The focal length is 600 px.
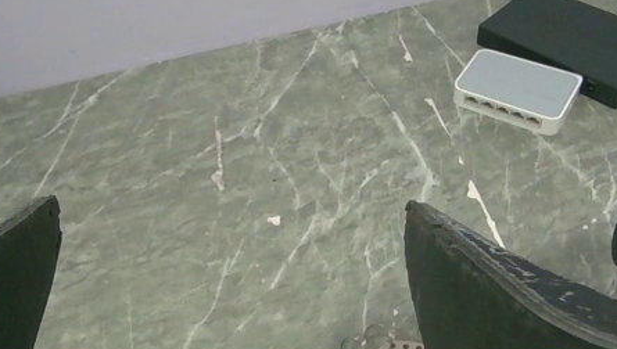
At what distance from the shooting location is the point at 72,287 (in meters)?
0.525

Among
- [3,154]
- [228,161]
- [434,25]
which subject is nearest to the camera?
[228,161]

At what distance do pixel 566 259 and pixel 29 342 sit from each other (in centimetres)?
45.4

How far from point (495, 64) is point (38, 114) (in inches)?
20.28

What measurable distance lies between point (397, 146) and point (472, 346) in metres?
0.489

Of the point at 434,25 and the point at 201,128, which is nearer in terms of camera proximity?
the point at 201,128

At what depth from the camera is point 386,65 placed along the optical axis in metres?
0.666

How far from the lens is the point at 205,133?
630mm

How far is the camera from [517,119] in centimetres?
58.8

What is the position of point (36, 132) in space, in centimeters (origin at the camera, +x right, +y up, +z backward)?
(-31.4, 4.8, -66.4)

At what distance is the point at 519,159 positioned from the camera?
56.5cm

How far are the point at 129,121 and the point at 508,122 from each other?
1.304ft

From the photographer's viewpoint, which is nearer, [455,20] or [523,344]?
[523,344]

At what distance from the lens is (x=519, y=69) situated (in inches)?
23.93

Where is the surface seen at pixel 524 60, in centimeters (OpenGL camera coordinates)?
(21.7, 11.6, -61.9)

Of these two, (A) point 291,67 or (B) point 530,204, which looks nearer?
(B) point 530,204

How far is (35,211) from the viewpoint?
129 millimetres

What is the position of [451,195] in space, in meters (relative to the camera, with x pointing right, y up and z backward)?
(0.125, -0.018, -0.547)

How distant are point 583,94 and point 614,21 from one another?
95 millimetres

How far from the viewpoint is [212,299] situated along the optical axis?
0.505 metres

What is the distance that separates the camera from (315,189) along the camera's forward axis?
1.862 ft

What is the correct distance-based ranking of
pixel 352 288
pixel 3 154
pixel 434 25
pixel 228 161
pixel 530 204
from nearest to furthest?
pixel 352 288 → pixel 530 204 → pixel 228 161 → pixel 3 154 → pixel 434 25

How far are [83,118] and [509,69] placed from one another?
463mm
